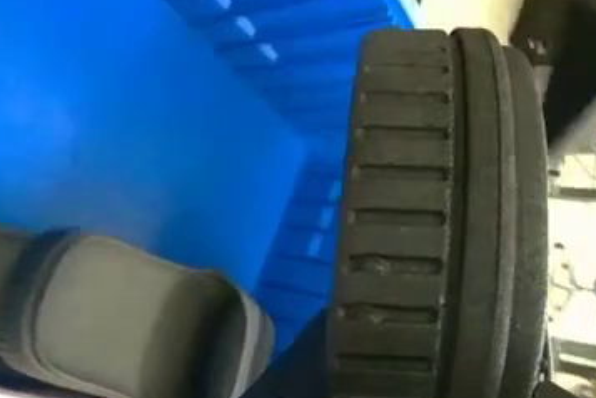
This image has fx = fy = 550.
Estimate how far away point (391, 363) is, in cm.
7.0
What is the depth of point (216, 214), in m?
0.525
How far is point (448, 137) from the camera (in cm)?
7.8
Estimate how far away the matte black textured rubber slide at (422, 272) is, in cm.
7.2
